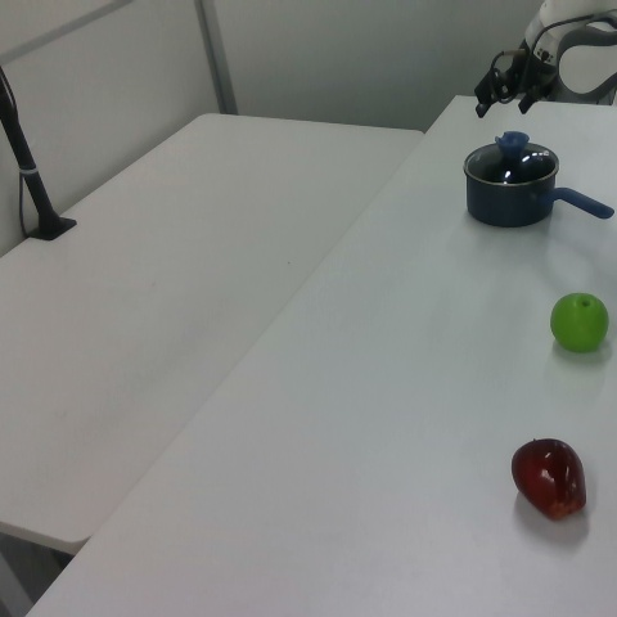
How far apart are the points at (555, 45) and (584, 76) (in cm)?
13.6
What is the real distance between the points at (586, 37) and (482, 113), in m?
0.312
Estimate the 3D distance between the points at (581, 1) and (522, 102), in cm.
29.3
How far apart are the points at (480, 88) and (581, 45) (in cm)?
26.5
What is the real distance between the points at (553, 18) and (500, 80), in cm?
13.7
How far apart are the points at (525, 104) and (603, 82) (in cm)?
32.8
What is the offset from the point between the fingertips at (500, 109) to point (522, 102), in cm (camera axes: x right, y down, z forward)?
4.0, -1.7, 1.2
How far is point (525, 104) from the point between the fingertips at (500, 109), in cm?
4.6
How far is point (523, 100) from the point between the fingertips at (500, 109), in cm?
4.6
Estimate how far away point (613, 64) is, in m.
1.055
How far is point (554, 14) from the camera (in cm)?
116.3
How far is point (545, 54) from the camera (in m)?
1.208
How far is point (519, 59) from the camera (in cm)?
125.6
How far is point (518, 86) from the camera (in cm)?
130.0
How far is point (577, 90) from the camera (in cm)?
110.4
